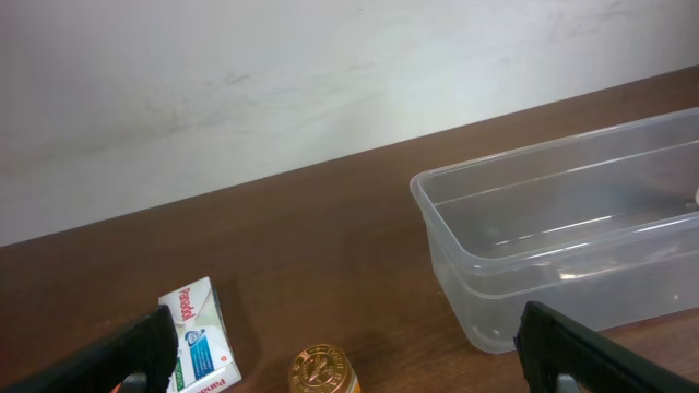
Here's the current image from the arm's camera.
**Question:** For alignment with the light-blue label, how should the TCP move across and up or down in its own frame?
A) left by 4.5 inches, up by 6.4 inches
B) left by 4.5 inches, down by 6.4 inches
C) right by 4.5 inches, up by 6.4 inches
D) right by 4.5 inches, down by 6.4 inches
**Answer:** B) left by 4.5 inches, down by 6.4 inches

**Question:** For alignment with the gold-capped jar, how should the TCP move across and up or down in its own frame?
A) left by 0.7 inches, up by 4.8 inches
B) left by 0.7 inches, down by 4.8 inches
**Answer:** B) left by 0.7 inches, down by 4.8 inches

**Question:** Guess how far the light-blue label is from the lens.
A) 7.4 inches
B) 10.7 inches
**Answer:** B) 10.7 inches

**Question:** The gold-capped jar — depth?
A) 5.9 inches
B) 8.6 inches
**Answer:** B) 8.6 inches

